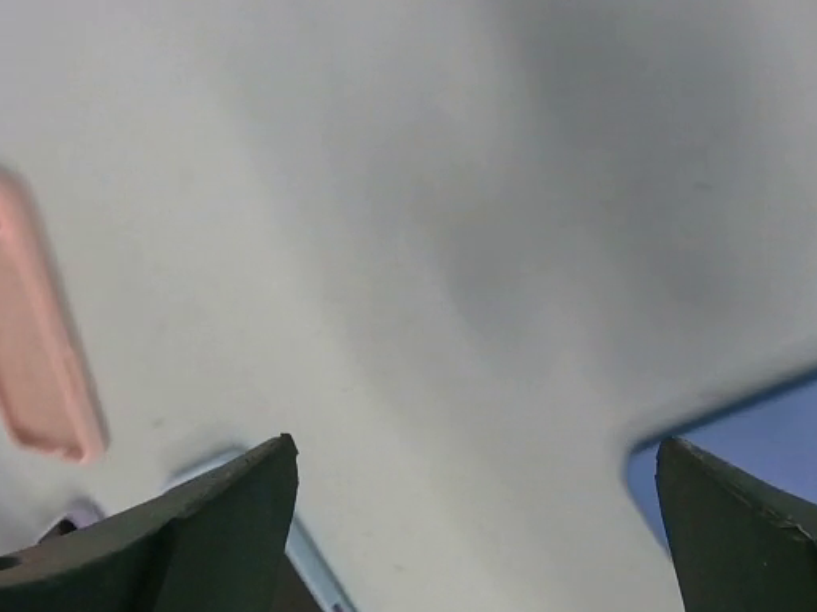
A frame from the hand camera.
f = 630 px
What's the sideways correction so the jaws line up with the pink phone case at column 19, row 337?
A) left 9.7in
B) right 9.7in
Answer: A) left 9.7in
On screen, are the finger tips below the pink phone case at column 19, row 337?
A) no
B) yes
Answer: B) yes
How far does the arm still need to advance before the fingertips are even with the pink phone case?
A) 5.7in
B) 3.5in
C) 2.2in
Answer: A) 5.7in
